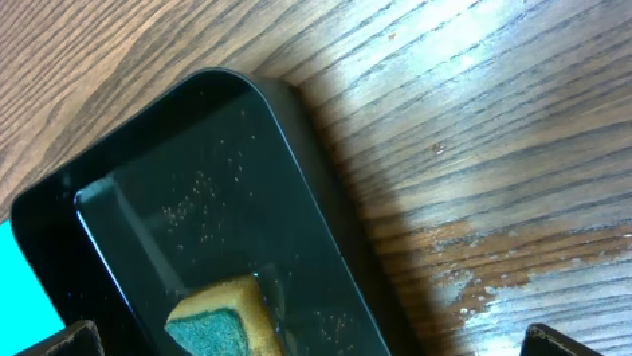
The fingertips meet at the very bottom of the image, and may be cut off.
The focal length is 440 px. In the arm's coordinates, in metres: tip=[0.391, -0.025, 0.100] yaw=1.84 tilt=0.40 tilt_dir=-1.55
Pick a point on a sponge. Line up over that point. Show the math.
Sponge: pixel (219, 327)
Where the gripper would land: (402, 193)
Gap right in the image ~ -0.079 m
Gap up in the image ~ -0.071 m
Image right, in the arm's axes = (cos(yaw), sin(yaw)) = (cos(1.84), sin(1.84)) = (-0.266, 0.964)
Image up, in the arm's axes = (-sin(yaw), cos(yaw)) = (-0.964, -0.266)
Move = gap right * image right + gap up * image up = -0.079 * (-0.266, 0.964) + (-0.071) * (-0.964, -0.266) = (0.089, -0.057) m
New position = tip + move = (0.391, -0.025) + (0.089, -0.057) = (0.480, -0.082) m
Length of the move = sqrt(0.089**2 + (-0.057)**2) = 0.106 m
Lined up before moving (within 0.02 m)? 0.106 >= 0.02, so no
